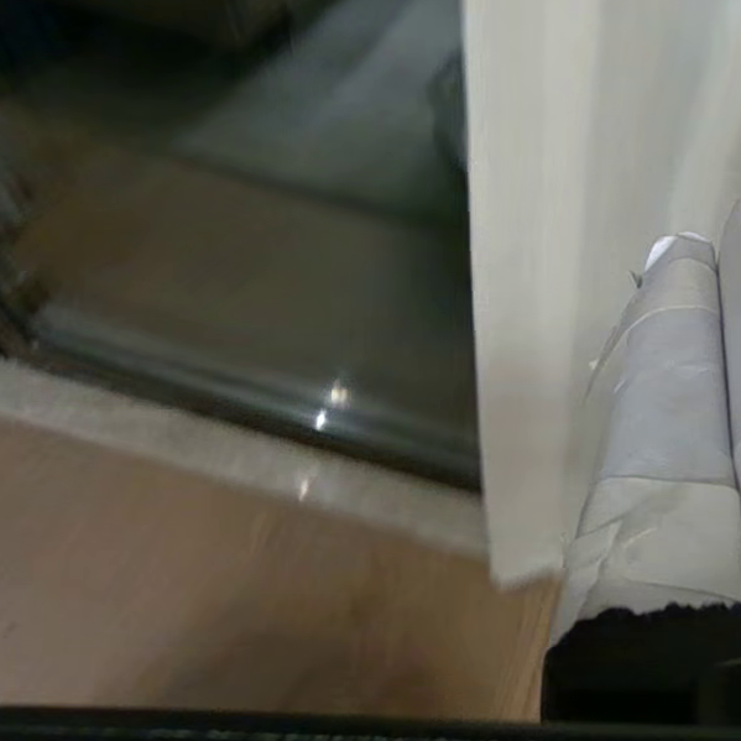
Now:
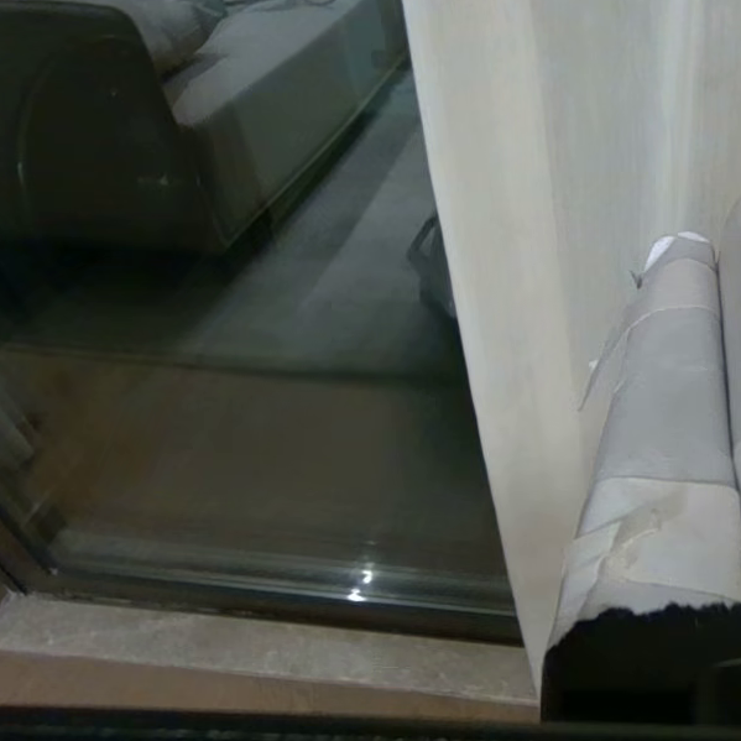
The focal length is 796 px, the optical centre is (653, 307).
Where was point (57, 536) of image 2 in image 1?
[40, 309]
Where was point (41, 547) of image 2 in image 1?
[23, 317]
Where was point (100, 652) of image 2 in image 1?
[74, 427]
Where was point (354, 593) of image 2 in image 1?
[324, 416]
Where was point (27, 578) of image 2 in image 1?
[9, 344]
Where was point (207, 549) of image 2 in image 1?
[187, 348]
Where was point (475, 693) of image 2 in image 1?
[431, 530]
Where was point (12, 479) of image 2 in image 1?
out of view
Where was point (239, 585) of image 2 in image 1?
[215, 388]
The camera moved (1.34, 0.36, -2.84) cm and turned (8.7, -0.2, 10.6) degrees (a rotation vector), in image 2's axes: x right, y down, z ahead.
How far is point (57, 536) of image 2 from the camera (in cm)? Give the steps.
Match in image 1: (40, 309)
Lens distortion: too large to triangulate
Estimated depth: about 126.2 cm
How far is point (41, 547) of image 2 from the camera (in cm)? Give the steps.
Match in image 1: (23, 317)
Lens distortion: too large to triangulate
Estimated depth: about 127.0 cm
